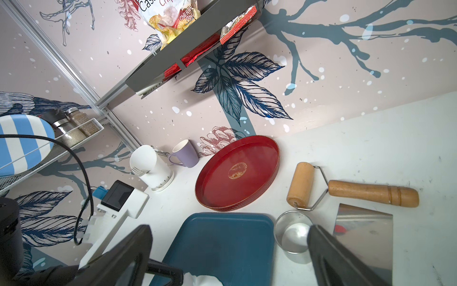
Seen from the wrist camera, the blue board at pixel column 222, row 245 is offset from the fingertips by 1.6 cm to the left.
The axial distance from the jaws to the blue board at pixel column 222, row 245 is 15.5 cm.
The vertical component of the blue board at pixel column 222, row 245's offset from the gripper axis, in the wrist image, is 25.8 cm down.
